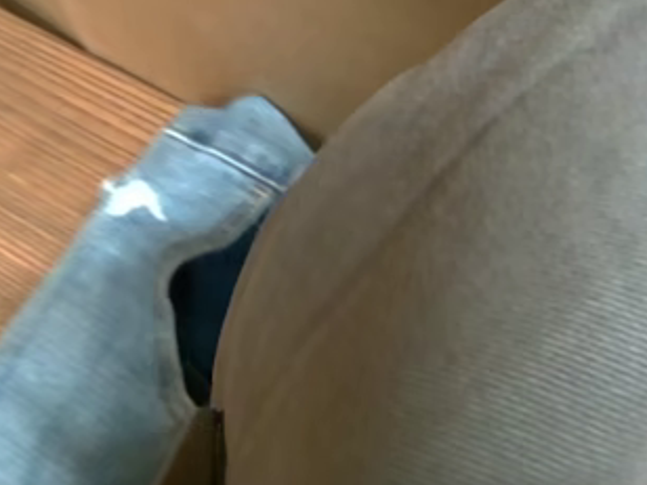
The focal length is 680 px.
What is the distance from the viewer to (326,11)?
228 mm

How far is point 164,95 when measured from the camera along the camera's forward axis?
1.196 feet

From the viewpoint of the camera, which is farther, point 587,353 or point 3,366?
point 3,366

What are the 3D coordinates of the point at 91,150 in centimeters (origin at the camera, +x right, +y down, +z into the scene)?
(-12.3, -4.9, 34.9)

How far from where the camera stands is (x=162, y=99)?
0.364 metres

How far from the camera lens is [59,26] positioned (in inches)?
14.41

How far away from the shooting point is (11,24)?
379mm

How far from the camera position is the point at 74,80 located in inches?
14.45

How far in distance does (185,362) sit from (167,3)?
0.148 m

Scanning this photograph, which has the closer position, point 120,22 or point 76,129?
point 120,22

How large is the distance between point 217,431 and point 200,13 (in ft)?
0.732

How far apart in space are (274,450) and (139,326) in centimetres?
19.4

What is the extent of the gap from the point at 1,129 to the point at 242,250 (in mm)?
180

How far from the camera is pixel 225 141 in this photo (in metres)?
0.283

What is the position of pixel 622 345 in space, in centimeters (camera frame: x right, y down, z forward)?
(2.6, 0.9, 6.4)

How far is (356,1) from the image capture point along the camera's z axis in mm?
215

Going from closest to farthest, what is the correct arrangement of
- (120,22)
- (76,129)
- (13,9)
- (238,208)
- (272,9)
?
(272,9)
(238,208)
(120,22)
(76,129)
(13,9)

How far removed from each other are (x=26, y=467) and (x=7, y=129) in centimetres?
19.3

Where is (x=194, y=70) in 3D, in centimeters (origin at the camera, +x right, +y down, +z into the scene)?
(-6.2, -8.2, 31.9)

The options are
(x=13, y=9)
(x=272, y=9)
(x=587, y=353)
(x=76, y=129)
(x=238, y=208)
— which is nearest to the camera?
(x=587, y=353)

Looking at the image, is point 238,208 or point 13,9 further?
point 13,9

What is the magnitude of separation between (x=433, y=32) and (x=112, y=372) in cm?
16.5

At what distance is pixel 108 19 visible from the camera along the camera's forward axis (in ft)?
1.053
